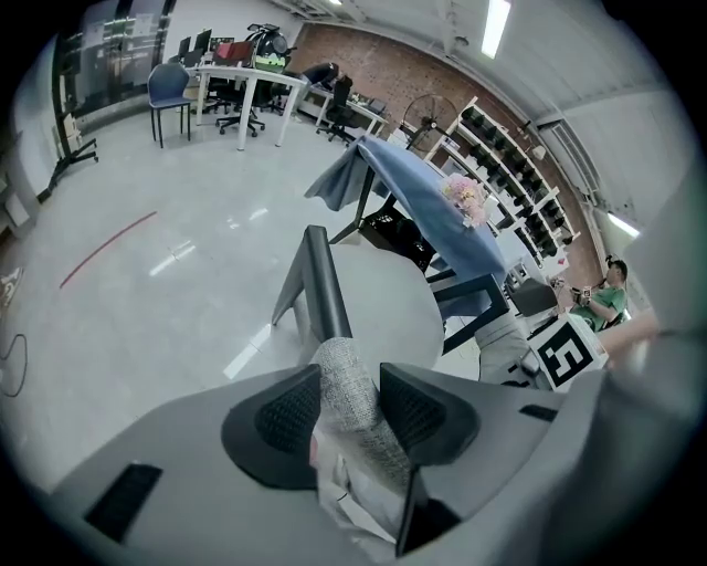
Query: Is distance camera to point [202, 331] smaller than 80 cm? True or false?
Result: true
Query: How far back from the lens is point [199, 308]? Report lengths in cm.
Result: 53.6 cm
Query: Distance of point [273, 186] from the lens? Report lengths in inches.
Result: 43.9 in
